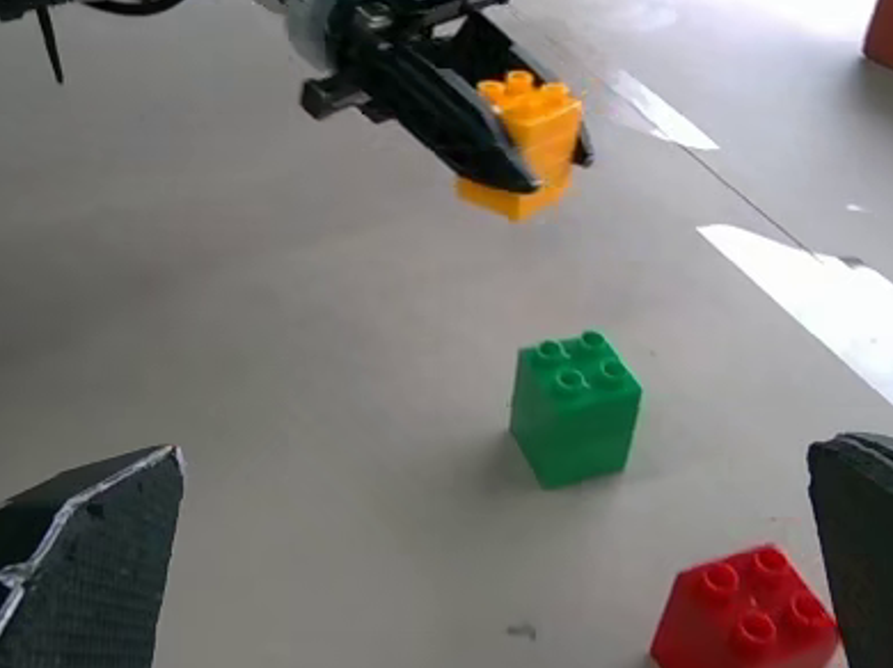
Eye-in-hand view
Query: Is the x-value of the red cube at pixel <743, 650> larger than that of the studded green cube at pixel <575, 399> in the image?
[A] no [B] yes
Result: [B] yes
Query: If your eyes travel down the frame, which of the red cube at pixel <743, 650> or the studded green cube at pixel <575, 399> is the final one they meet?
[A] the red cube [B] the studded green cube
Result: [A] the red cube
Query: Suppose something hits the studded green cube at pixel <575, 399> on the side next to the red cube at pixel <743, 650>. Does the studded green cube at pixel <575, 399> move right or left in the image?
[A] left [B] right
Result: [A] left
